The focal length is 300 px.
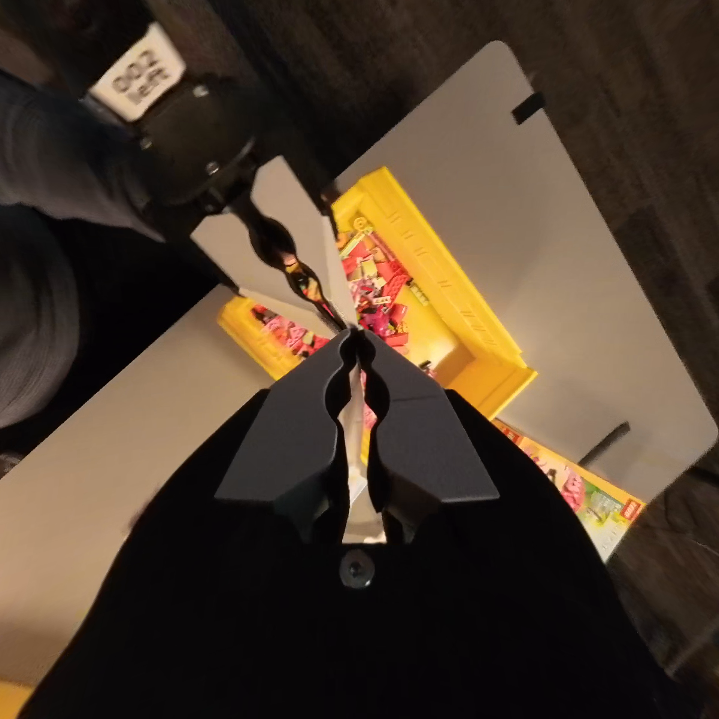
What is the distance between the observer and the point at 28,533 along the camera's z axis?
377 mm

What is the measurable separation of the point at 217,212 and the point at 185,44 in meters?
1.150

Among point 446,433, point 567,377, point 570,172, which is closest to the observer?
point 446,433

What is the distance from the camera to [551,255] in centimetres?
43.3

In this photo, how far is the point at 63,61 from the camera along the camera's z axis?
11.5 centimetres

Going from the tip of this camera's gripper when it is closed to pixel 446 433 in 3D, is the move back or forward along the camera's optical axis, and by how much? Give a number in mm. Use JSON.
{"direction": "back", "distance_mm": 73}

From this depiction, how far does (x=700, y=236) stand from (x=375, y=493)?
195.7 centimetres

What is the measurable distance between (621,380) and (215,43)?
1326mm

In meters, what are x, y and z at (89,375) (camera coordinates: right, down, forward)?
(-0.387, 0.023, 0.432)

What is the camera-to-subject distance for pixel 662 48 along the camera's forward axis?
1107 millimetres

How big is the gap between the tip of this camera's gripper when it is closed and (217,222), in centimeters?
9.5

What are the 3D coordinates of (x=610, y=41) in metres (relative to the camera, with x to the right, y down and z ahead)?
(0.890, -1.125, 1.068)

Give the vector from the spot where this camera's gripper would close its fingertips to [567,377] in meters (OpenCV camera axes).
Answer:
(0.328, 0.042, 0.321)

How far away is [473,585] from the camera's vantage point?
0.048 m

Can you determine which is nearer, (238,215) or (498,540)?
(498,540)

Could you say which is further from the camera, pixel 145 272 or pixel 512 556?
pixel 145 272

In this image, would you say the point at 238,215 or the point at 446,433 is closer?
the point at 446,433

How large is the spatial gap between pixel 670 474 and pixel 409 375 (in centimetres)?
73.1

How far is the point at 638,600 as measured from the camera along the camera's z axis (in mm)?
1617

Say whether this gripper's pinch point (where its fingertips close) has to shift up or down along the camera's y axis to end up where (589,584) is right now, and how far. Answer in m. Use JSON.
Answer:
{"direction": "down", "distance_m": 0.052}

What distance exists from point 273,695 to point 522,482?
5.8 centimetres

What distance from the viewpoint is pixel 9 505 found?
367 millimetres

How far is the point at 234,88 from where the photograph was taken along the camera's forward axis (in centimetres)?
15.5

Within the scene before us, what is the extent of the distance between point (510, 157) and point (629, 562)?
2120 mm

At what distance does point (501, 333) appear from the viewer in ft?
1.093

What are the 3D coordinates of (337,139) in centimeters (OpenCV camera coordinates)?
(-6.9, -70.7, 97.0)

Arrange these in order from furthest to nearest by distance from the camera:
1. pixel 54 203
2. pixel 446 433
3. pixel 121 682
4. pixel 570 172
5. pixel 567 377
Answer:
pixel 567 377, pixel 570 172, pixel 54 203, pixel 446 433, pixel 121 682
